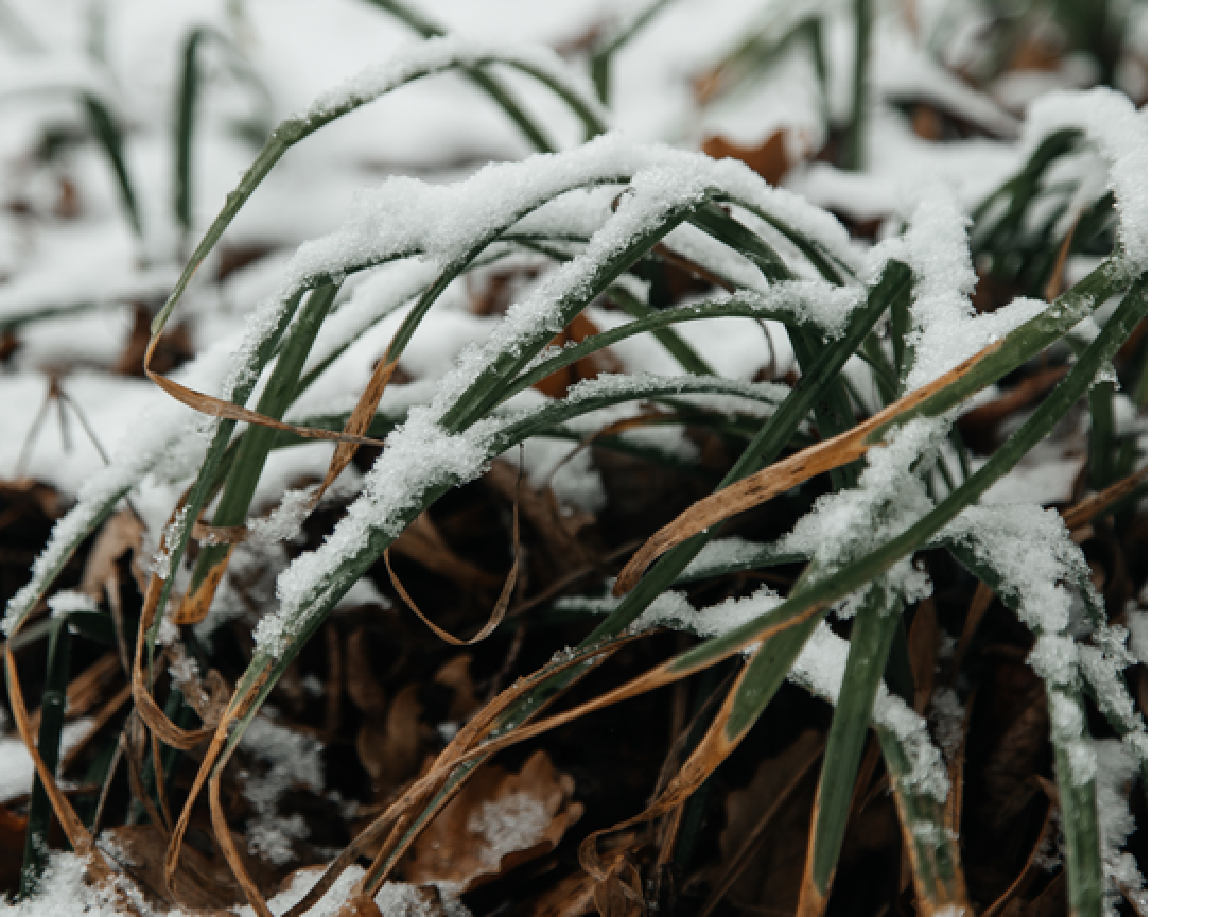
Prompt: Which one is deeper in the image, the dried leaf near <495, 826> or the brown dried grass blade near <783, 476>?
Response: dried leaf

